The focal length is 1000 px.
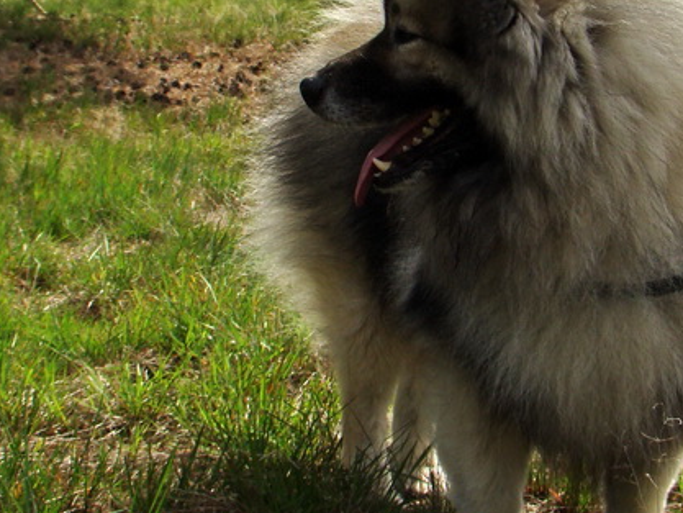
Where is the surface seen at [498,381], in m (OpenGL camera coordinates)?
(0.29, -0.23, -1.82)

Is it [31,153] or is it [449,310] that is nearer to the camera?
[449,310]

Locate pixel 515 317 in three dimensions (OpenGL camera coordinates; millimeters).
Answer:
(314, -109, -1790)

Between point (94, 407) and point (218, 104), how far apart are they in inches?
124

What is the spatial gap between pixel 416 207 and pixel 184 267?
54.2 inches

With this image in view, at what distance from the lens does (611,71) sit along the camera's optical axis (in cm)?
166

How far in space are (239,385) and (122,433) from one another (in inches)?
11.0

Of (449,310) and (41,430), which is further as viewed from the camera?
(41,430)

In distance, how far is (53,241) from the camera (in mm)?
3375

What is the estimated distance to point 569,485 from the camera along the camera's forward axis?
6.78 ft

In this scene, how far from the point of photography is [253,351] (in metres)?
2.63

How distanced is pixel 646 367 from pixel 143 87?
4347mm

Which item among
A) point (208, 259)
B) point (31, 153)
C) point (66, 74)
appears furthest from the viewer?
point (66, 74)

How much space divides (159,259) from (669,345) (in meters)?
1.85

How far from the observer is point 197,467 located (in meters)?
2.12

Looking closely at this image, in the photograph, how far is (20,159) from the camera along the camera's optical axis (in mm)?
4063

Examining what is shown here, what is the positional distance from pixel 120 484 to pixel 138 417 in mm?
382

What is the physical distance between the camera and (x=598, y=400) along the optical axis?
5.89 feet

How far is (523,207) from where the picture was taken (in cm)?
173

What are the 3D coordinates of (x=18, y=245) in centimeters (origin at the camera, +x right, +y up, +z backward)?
(-99, 4, -321)

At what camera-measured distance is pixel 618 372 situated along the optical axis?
1.77 metres

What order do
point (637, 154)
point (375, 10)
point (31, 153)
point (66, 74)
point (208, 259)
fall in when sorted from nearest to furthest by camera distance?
point (637, 154), point (375, 10), point (208, 259), point (31, 153), point (66, 74)

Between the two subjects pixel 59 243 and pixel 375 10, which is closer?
pixel 375 10
